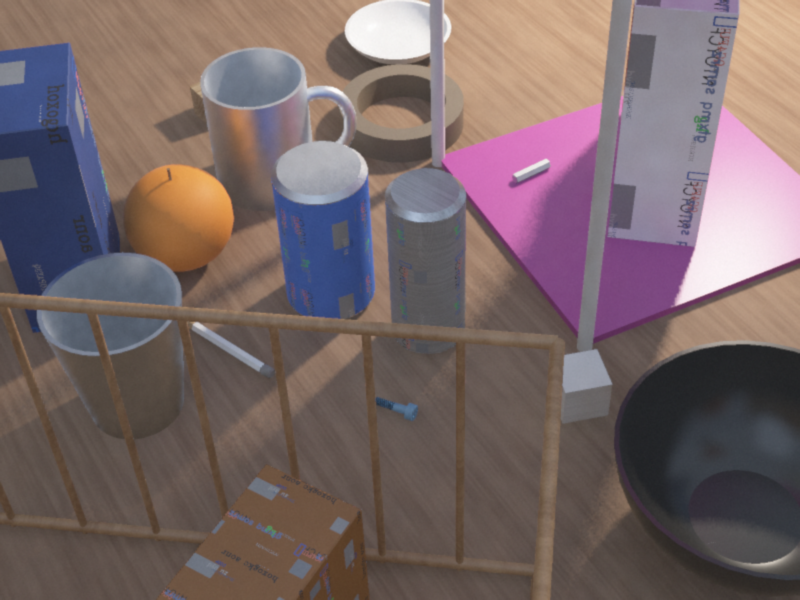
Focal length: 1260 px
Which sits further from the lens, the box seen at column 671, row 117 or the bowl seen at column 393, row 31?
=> It would be the bowl.
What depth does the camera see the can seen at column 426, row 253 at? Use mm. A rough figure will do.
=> Around 826 millimeters.
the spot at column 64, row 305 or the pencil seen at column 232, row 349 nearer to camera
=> The spot at column 64, row 305 is closer.
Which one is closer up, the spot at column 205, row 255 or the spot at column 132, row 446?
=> Going with the spot at column 132, row 446.
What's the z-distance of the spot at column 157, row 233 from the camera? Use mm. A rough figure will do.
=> Its depth is about 918 millimeters.
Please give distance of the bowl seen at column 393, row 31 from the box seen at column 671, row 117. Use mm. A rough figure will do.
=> ~379 millimeters
